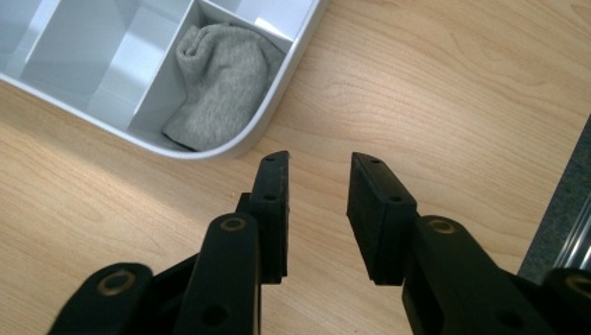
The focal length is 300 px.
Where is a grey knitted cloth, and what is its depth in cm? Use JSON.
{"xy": [230, 59], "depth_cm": 16.8}
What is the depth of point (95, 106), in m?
0.204
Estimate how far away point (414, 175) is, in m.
0.214
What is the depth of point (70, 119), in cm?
20.7
